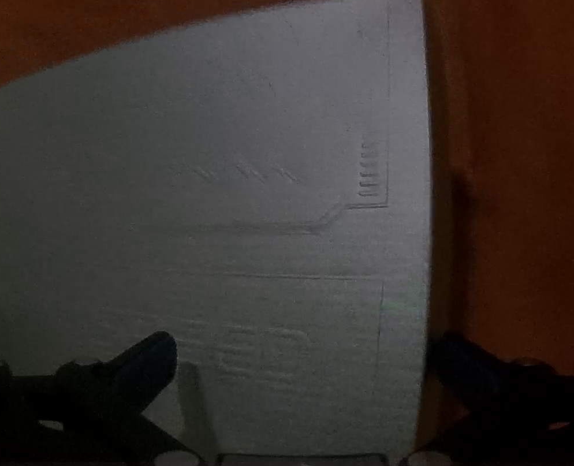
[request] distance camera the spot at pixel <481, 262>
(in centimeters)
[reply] About 24.1 cm.
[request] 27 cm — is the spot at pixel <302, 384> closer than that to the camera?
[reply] Yes.
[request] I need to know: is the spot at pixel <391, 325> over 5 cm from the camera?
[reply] Yes.
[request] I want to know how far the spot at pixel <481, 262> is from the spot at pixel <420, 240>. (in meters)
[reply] About 0.148 m.
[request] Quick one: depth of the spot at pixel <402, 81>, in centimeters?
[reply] About 13.8 cm.
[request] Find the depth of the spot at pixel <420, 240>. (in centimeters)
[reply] About 11.8 cm.
